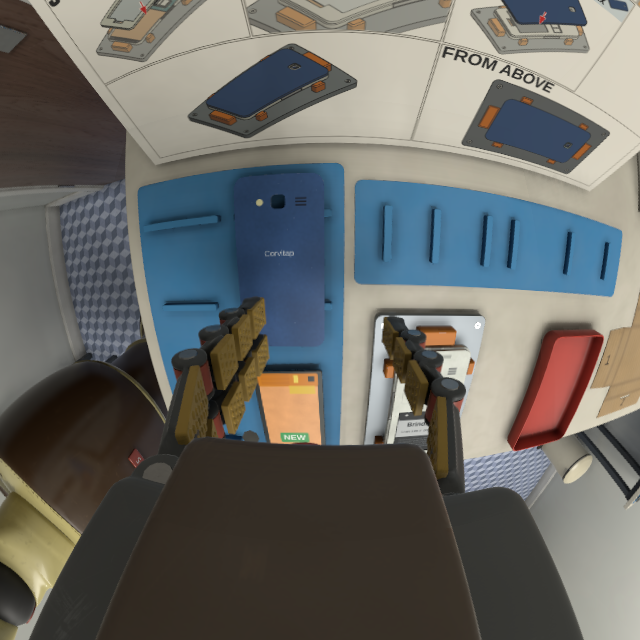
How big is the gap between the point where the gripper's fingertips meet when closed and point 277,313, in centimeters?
7.0

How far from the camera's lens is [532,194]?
18.9 centimetres

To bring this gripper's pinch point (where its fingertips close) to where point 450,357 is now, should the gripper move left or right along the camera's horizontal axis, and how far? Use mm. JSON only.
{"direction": "right", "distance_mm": 107}

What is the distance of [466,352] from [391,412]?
8.6 cm

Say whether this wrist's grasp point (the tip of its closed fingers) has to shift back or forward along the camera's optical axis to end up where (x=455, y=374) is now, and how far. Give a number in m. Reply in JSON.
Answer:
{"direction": "forward", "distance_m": 0.056}

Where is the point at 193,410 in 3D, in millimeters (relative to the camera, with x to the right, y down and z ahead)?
(-38, 27, 75)

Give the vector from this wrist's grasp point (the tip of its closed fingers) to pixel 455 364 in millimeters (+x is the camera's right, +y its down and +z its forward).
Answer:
(114, 26, 52)

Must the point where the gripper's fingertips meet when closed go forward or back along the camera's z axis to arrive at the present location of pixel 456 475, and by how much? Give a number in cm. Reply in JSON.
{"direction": "back", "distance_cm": 10.3}

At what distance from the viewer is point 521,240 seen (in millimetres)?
204

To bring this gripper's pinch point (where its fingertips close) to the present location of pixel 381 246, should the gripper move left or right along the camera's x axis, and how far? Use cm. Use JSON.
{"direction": "right", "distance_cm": 4.6}

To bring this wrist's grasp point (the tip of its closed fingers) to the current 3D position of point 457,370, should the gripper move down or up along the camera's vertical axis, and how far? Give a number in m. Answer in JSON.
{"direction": "down", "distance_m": 0.032}

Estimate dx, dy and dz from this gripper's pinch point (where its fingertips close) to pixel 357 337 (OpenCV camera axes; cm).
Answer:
(3.0, 0.3, 7.6)

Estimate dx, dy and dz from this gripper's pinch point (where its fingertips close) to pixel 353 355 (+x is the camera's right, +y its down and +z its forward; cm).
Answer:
(2.8, 1.9, 8.2)

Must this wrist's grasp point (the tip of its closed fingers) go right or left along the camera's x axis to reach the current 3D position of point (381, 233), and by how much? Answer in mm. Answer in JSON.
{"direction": "right", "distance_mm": 46}

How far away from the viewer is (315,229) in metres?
0.201

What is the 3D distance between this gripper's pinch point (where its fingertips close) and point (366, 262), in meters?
0.084

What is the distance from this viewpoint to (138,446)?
407mm

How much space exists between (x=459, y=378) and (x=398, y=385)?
57 millimetres

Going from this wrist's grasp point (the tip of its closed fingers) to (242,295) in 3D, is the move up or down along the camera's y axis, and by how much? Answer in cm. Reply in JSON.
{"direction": "up", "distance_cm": 3.2}
